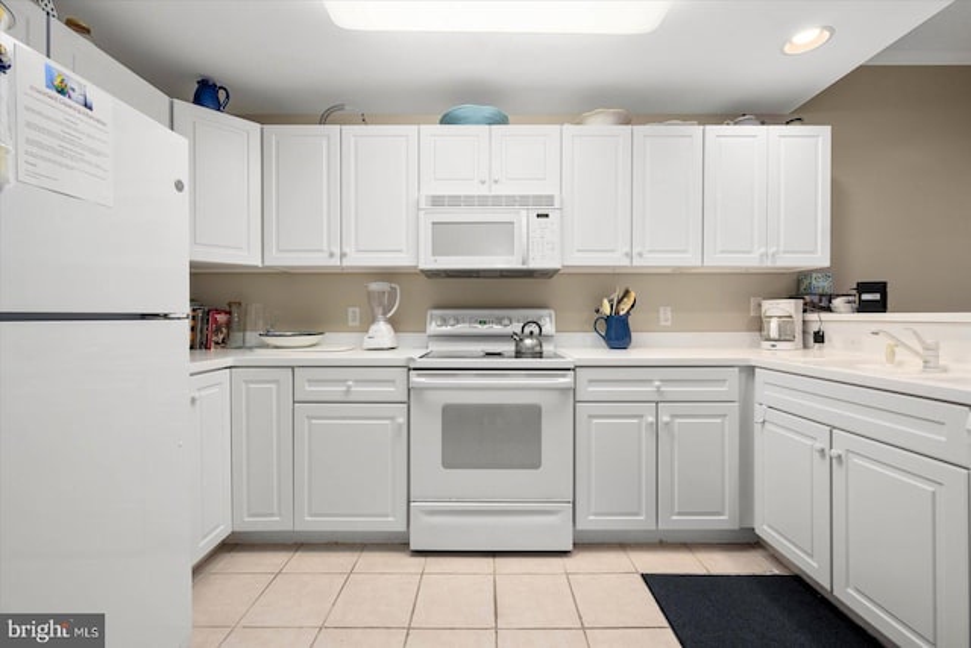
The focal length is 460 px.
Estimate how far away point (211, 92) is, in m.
2.400
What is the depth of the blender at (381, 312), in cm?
268.0
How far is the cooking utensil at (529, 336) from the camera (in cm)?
244.5
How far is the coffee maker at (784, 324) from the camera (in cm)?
260.2
